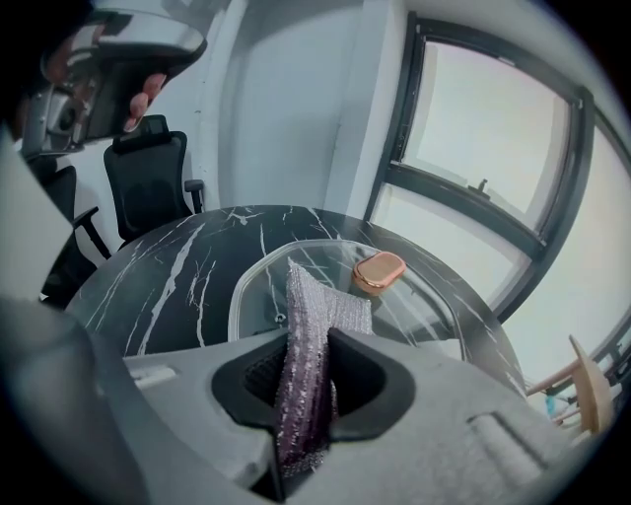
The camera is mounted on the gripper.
(1) What's the camera depth reading for the surface at (x=194, y=308)? Give it in millimeters. No need to be exact. Reply in plain English.
Solution: The surface at (x=194, y=308) lies at roughly 135 millimetres from the camera.
(2) Work out whether the silvery purple scrub cloth near (x=313, y=335) or the surface at (x=445, y=236) is the more distant one. Reply in plain English.
Solution: From the camera's viewpoint, the farther of the silvery purple scrub cloth near (x=313, y=335) and the surface at (x=445, y=236) is the surface at (x=445, y=236).
(3) Give the depth of the surface at (x=390, y=238) relative to the camera. Give it in millimeters. No need to be exact. Reply in plain English.
Solution: The picture puts the surface at (x=390, y=238) at a depth of 394 millimetres.
(4) If you measured from the camera, would the surface at (x=339, y=178) or the surface at (x=370, y=234) be closer? Reply in plain English.
Solution: The nearer to the camera, of the surface at (x=339, y=178) and the surface at (x=370, y=234), is the surface at (x=370, y=234).
(5) Find the distance between the surface at (x=283, y=364) and the camera. Give it in millimeters. No need to be exact. Reply in plain English.
Solution: The surface at (x=283, y=364) is at a depth of 74 millimetres.
(6) Say the depth of the surface at (x=256, y=173). Give it in millimeters. No need to be exact. Reply in plain English.
Solution: The distance between the lens and the surface at (x=256, y=173) is 678 millimetres.
(7) Distance from the surface at (x=339, y=178) to the silvery purple scrub cloth near (x=313, y=335)? Give it in millimeters. No need to be exact. Reply in plain English.
Solution: The distance of the silvery purple scrub cloth near (x=313, y=335) from the surface at (x=339, y=178) is about 480 millimetres.
